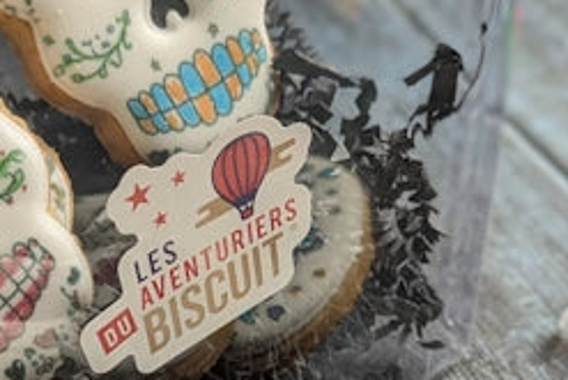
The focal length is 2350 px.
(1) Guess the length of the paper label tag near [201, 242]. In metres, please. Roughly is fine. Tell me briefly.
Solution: Lengthwise, the paper label tag near [201, 242] comes in at around 0.07 m.
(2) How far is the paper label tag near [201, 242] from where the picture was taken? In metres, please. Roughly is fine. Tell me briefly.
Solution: From the viewpoint of this photo, the paper label tag near [201, 242] is 0.48 m away.
